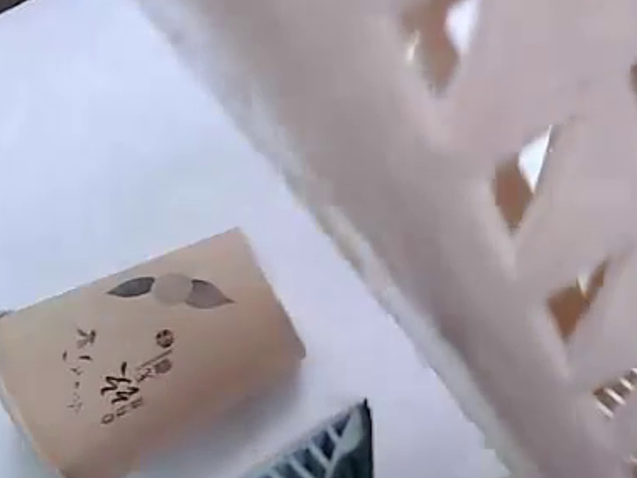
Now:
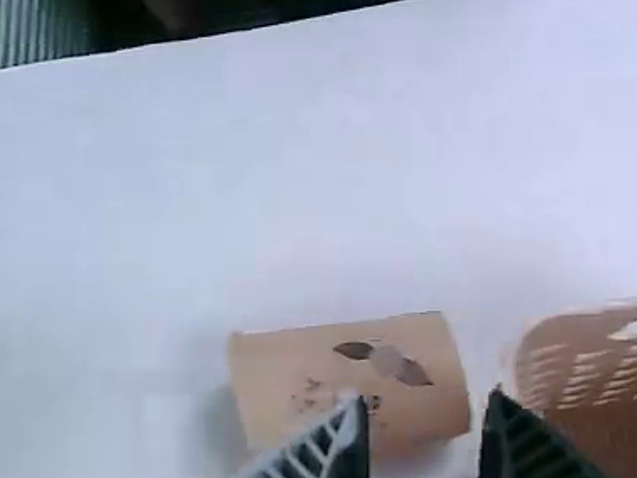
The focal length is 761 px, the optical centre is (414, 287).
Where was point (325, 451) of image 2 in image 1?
on the gripper
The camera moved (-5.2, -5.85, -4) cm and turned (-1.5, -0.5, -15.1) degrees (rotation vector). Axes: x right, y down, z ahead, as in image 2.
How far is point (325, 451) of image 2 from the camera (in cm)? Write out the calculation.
Match in image 1: it moves with the camera, so can't triangulate
Depth ≈ 11.8 cm
